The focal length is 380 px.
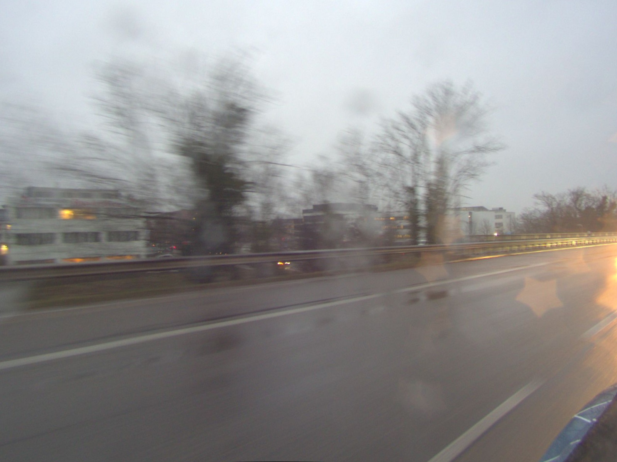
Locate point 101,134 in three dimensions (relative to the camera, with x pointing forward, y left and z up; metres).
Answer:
(14.48, 8.17, 3.66)

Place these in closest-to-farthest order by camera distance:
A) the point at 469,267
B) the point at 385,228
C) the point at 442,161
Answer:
the point at 469,267 < the point at 385,228 < the point at 442,161

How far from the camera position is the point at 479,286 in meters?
10.1

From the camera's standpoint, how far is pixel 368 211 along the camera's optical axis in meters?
25.0

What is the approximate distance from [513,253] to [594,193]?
38889mm

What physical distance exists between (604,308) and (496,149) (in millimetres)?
18607

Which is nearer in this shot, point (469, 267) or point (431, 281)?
point (431, 281)

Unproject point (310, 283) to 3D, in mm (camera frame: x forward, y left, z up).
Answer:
(10579, -29, -1402)

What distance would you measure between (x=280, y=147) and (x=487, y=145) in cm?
1427

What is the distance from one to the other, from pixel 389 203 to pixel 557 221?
1851 inches

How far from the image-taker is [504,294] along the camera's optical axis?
29.6 ft

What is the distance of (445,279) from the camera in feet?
37.3

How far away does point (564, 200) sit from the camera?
58.1 m

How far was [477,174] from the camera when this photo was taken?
2555cm

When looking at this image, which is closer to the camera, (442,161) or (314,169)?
(314,169)

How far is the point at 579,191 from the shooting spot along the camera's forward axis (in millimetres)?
52559

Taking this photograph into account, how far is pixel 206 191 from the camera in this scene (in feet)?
50.2

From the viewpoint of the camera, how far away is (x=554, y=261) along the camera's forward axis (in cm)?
1725

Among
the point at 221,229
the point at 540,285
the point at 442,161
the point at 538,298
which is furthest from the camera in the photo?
the point at 442,161

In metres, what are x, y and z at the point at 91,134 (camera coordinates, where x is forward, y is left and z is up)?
(15.05, 8.93, 3.80)

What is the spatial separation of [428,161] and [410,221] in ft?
15.8

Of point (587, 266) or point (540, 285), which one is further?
point (587, 266)

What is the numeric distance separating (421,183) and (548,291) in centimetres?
1589
